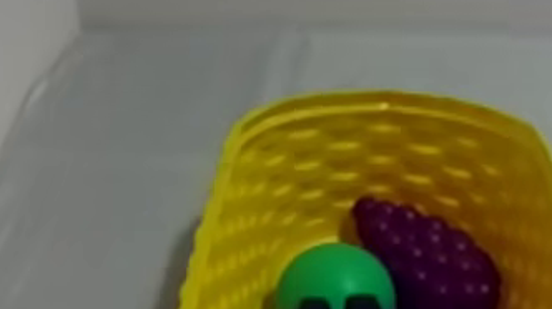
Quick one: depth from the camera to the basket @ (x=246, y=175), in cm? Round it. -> 38
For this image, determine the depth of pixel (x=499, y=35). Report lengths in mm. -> 660
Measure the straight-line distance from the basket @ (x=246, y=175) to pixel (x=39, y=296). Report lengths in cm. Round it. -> 18
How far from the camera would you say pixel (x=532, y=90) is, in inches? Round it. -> 23
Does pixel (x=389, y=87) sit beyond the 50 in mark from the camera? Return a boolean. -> false
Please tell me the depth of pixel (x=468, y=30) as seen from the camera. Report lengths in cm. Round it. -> 67
